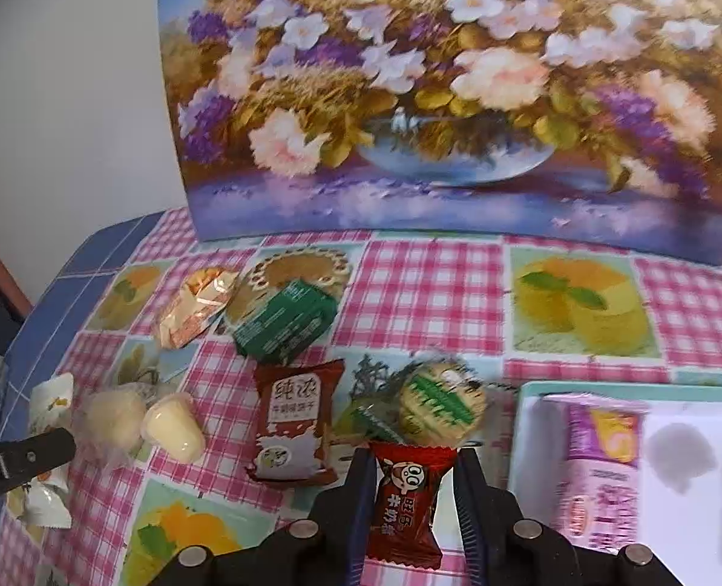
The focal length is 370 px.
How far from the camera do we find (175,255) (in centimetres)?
44.2

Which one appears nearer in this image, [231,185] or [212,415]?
[212,415]

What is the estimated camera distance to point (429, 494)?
0.10 metres

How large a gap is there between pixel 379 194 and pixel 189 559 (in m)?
0.32

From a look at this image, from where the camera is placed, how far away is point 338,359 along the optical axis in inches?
9.23

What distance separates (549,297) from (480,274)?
2.35 inches

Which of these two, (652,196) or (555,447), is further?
(652,196)

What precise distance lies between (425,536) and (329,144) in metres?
0.33

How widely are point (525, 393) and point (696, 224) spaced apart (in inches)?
10.29

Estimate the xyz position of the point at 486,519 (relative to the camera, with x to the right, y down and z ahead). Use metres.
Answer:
(0.029, 0.053, 0.073)

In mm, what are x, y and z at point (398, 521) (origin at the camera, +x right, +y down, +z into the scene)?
(10, 69, 98)

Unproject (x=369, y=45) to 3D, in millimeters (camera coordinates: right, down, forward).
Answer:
(-1, -220, 274)

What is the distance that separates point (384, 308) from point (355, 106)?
0.609 feet

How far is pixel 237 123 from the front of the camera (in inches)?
13.67

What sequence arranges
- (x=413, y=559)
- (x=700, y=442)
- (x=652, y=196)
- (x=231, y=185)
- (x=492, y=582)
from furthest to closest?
1. (x=231, y=185)
2. (x=652, y=196)
3. (x=700, y=442)
4. (x=413, y=559)
5. (x=492, y=582)

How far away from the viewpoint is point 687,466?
13.8 cm

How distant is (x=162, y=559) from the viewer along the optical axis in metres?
0.17

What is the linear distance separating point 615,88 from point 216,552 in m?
0.45

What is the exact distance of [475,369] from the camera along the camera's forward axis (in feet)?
0.75

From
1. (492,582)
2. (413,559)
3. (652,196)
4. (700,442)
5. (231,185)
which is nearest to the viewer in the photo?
(492,582)

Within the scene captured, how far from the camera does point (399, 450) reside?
11.2 centimetres

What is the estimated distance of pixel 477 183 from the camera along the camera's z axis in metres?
0.31

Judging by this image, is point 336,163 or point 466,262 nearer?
point 466,262
